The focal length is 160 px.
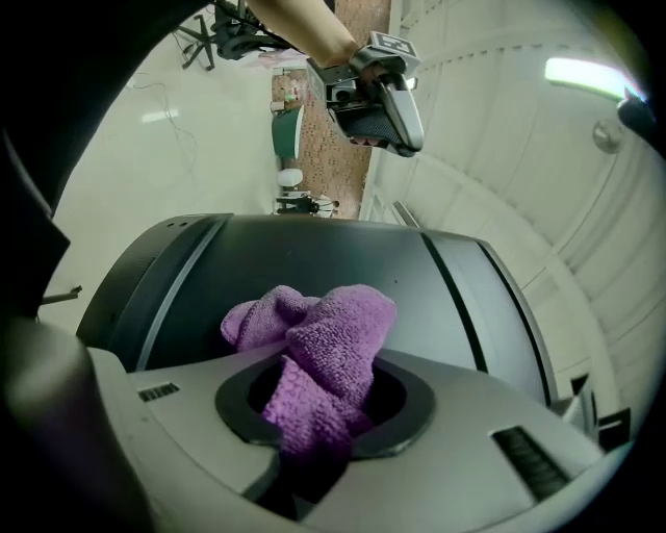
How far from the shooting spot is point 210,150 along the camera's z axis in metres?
1.31

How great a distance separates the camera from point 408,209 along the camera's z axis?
2808 mm

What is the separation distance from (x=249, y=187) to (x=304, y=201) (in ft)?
5.10

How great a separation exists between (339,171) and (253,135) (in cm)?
251.0

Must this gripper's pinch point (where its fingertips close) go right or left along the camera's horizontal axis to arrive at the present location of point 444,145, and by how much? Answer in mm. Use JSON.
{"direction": "right", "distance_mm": 1644}

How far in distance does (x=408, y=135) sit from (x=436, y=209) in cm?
248.5

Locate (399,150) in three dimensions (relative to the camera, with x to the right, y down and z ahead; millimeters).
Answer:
(95, -155, 178)

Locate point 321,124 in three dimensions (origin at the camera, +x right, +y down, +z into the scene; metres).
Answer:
(-0.205, -3.423, 3.127)

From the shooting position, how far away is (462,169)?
1416 millimetres

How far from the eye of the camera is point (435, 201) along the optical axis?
2.03m

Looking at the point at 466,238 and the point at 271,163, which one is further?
the point at 271,163

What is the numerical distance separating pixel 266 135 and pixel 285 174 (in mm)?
1214

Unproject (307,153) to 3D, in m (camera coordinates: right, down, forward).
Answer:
(-0.582, -2.935, 3.682)

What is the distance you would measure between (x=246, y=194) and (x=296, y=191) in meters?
2.31

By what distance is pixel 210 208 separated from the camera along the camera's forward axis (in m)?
1.53

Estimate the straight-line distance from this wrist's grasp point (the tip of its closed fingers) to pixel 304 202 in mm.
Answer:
3987

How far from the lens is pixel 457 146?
55.38 inches

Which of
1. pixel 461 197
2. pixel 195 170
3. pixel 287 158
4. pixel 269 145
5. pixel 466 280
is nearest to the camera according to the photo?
pixel 466 280

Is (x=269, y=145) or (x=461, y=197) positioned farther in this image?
(x=269, y=145)

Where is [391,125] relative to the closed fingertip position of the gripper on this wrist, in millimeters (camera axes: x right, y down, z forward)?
(92, -243, 60)

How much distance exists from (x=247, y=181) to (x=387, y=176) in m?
3.19

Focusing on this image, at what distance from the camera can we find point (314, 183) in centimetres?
429.2

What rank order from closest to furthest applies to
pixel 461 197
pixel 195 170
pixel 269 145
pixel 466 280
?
pixel 466 280
pixel 195 170
pixel 461 197
pixel 269 145

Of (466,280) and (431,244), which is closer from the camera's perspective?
(466,280)

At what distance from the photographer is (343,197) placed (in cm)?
460.8

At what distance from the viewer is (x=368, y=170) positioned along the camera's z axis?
393.0 centimetres
